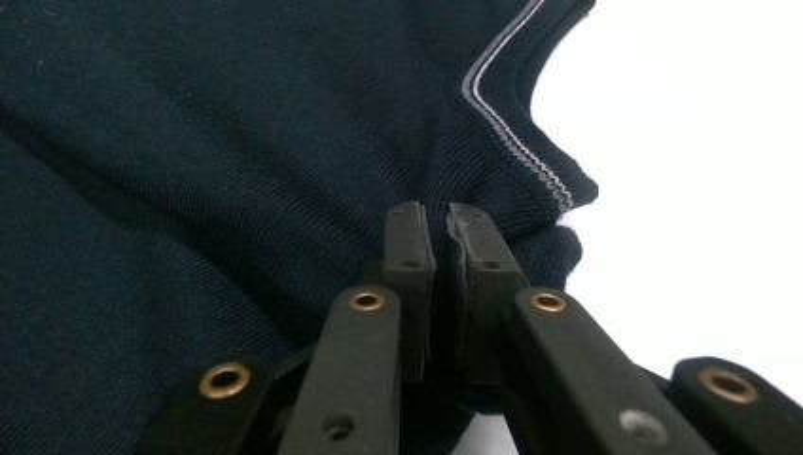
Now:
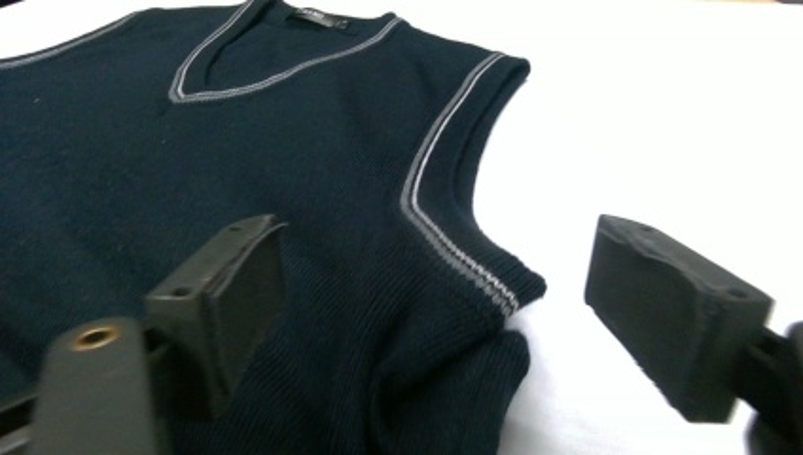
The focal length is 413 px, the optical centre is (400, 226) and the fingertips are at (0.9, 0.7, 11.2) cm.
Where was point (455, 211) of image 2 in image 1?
[518, 108]
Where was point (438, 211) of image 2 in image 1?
[501, 106]
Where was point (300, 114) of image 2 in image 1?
[358, 10]
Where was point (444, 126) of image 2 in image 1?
[505, 41]
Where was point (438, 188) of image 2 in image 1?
[499, 85]
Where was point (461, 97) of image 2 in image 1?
[524, 18]
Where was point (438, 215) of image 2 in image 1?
[502, 109]
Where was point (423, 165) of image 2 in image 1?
[483, 68]
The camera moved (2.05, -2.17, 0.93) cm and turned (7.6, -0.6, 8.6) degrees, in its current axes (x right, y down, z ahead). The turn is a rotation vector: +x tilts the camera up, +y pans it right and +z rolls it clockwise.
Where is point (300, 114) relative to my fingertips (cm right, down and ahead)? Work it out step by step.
Same point in image 1: (358, 10)
Lens distortion: small
With the camera's turn undone = (358, 10) rotated by (-7.6, 0.6, -8.6) degrees = (339, 83)
Disparity in x = 339 - 300 = 39 px
Pixels from centre = 339 - 400 = -61 px
Depth = (focal length · move right - pixels from centre · move ahead) / disparity = (413 · 2.05 - (-61) · 0.93) / 39 = (846.65 - (-56.73)) / 39 = 903.38 / 39 = 23.2 cm
Right of the camera = (x - centre x) · depth / focal length = (300 - 400) · 23.2 / 413 = -5.6 cm
Down from the camera = (y - centre y) · depth / focal length = (114 - 226) · 23.2 / 413 = -6.3 cm
Offset = (right, down, depth) - fingertips = (-5.6, -6.3, 23.2) - (0.9, 0.7, 11.2) = (-6.5, -7.0, 12.0) cm
Is that point where the fingertips would close? no
